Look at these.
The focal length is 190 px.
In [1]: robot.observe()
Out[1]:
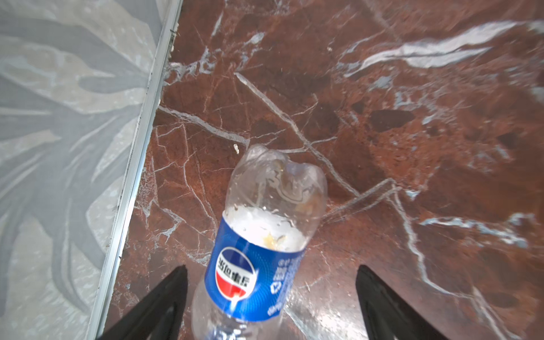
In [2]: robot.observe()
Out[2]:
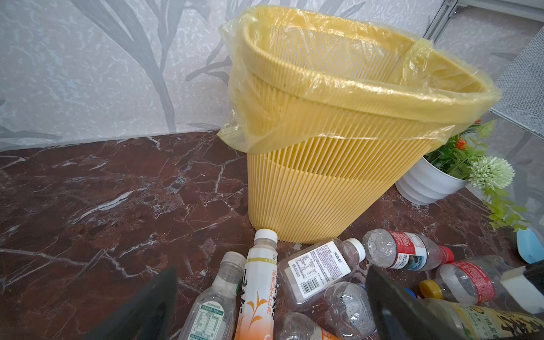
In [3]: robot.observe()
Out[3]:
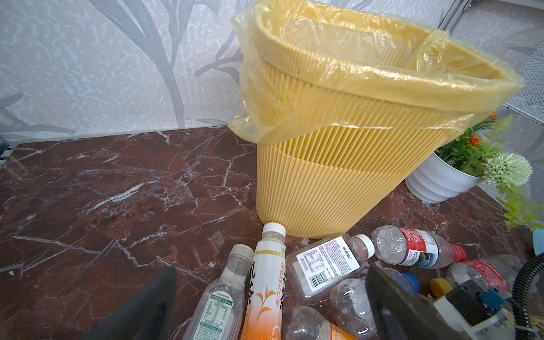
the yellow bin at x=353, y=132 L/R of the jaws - Right.
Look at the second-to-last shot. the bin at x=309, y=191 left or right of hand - Right.
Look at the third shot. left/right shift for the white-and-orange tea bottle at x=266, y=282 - 0.4 cm to the left.
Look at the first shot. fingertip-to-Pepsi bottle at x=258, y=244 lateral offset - 0.6 cm to the left.
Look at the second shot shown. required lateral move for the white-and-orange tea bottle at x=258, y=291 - Left.
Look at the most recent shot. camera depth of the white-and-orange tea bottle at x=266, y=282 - 26.0 cm.
